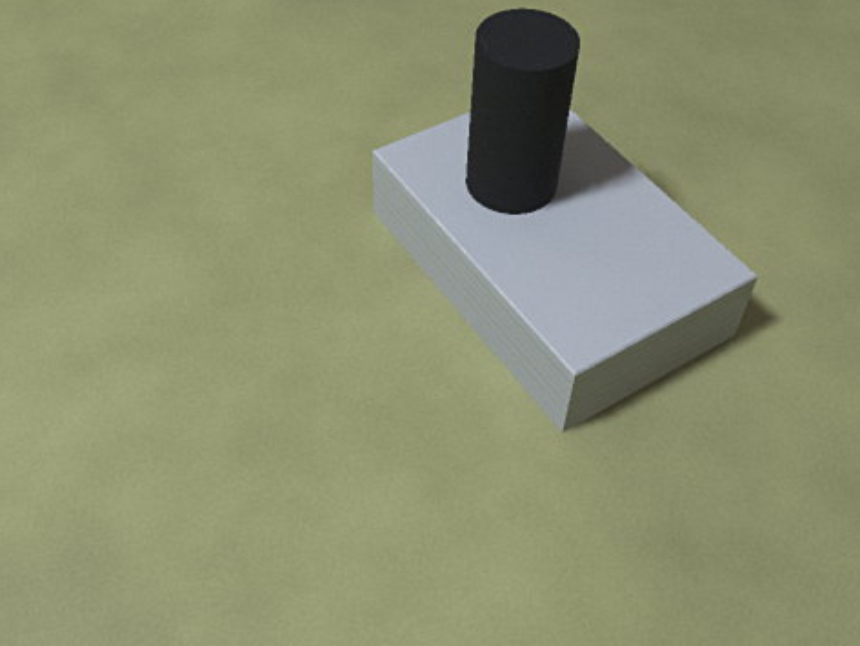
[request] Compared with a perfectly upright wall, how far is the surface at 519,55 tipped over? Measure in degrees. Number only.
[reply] 90
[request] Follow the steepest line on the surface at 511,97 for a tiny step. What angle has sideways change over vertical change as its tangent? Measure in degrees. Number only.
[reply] 0
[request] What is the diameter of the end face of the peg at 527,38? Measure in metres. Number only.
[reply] 0.024
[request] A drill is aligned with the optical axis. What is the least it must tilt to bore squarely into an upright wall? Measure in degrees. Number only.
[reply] 51
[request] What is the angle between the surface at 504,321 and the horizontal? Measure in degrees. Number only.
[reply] 90
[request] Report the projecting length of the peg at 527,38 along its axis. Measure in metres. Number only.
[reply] 0.044
